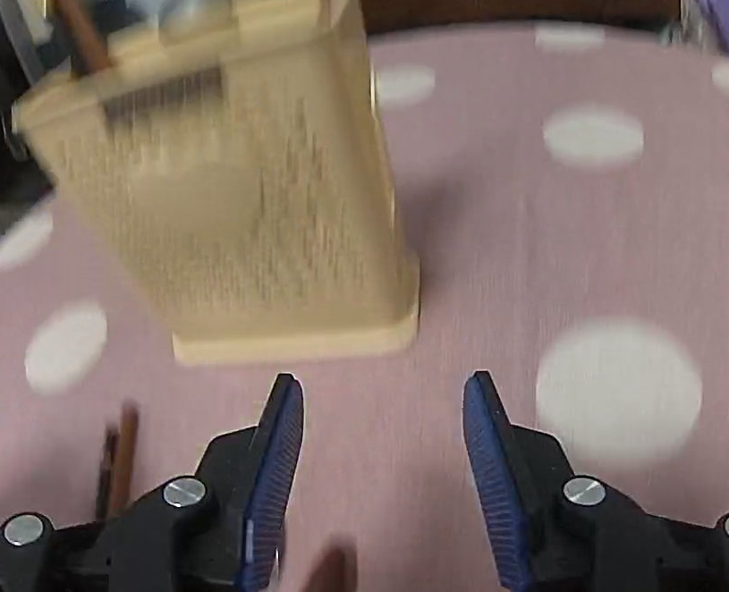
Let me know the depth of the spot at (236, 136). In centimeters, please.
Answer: 18.0
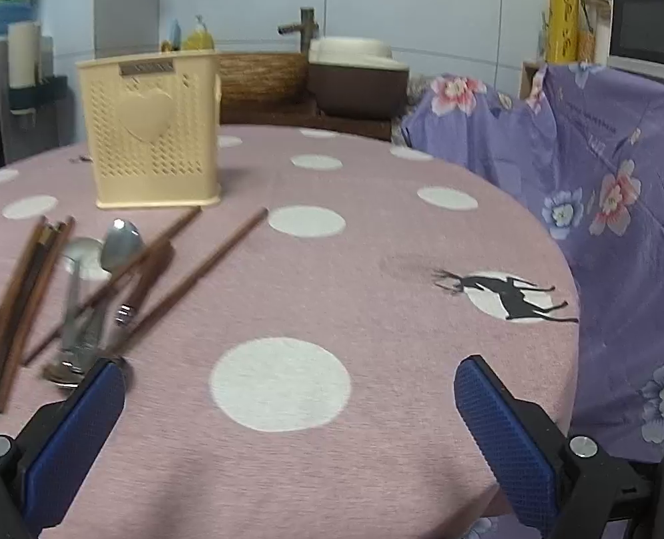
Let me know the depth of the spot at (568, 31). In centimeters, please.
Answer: 91.3
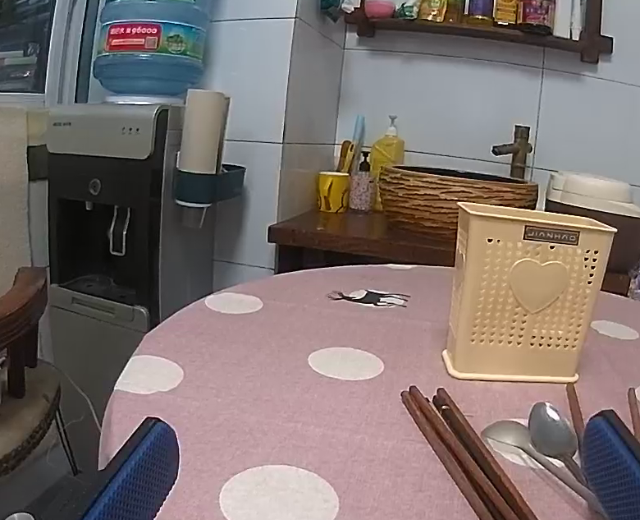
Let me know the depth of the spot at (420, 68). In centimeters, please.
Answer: 137.8
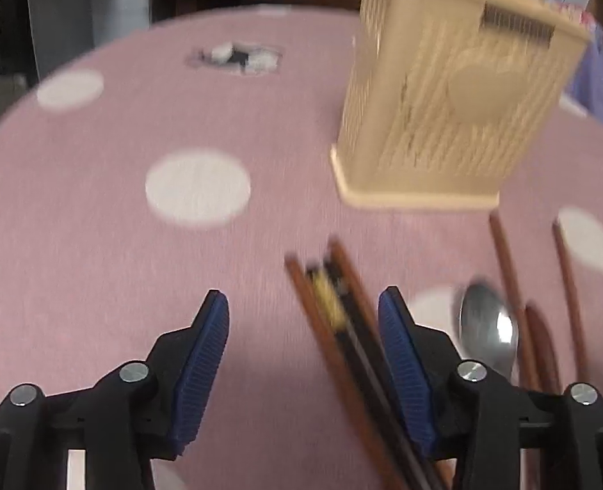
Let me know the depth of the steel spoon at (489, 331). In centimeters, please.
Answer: 19.1
